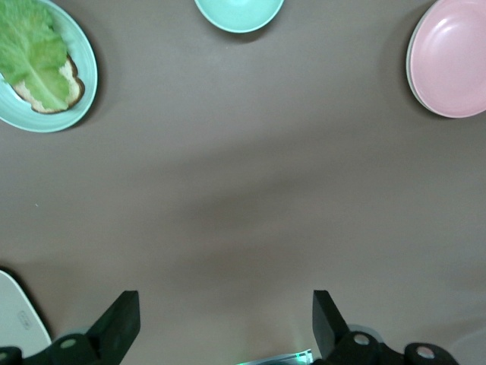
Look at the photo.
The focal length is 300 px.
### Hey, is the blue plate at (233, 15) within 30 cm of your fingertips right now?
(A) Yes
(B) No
B

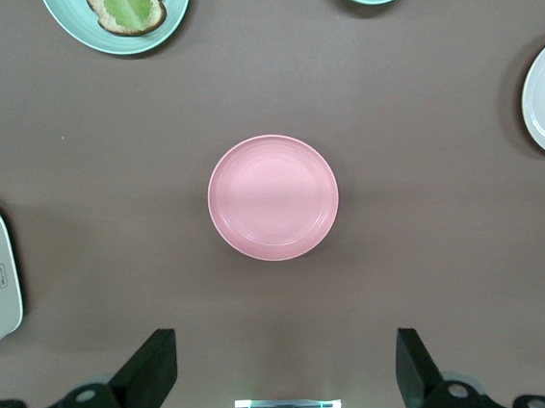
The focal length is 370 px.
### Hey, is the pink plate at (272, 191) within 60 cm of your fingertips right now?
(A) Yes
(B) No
A

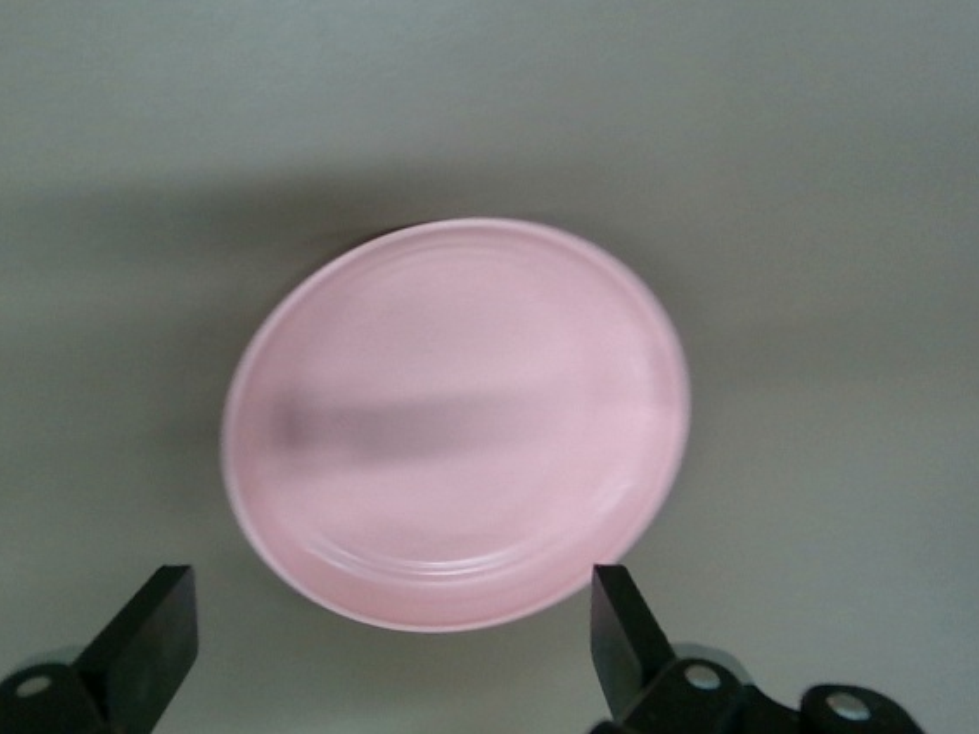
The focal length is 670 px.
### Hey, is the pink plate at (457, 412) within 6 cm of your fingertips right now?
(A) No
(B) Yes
A

